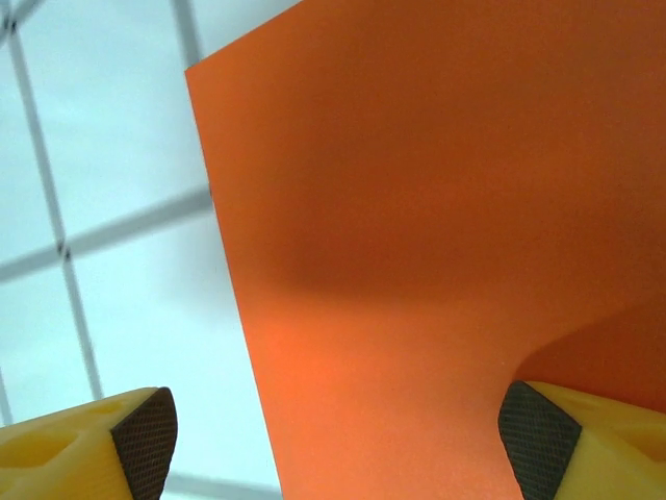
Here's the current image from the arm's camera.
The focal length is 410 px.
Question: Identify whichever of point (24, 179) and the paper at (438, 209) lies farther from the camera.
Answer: Point (24, 179)

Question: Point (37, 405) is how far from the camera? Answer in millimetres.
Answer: 208 millimetres

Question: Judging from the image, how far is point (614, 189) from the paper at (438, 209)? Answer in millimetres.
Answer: 32 millimetres

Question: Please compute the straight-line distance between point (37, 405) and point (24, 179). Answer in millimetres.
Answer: 114 millimetres

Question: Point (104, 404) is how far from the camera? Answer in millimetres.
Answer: 81 millimetres

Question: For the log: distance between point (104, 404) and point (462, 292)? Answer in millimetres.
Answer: 77 millimetres

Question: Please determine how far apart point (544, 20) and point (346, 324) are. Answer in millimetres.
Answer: 77 millimetres

